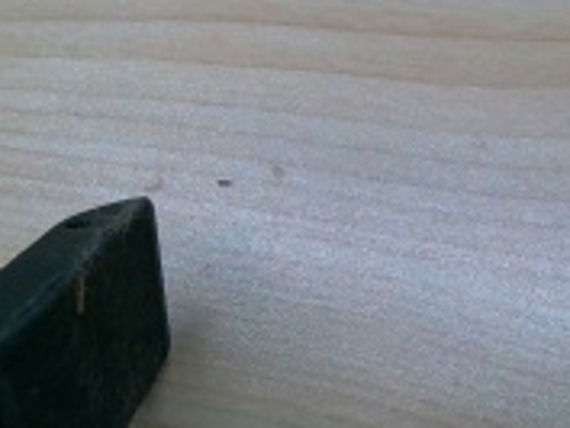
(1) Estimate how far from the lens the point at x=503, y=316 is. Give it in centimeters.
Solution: The camera is 9.8 centimeters from the point at x=503, y=316.
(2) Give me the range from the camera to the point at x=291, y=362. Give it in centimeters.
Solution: Roughly 10.0 centimeters.
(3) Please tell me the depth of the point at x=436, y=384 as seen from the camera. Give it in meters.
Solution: 0.095 meters, roughly.
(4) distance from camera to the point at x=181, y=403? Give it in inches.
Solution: I'd estimate 3.9 inches.
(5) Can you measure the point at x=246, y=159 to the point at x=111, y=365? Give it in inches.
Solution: I get 2.0 inches.
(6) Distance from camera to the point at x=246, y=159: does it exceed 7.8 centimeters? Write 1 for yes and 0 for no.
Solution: 1
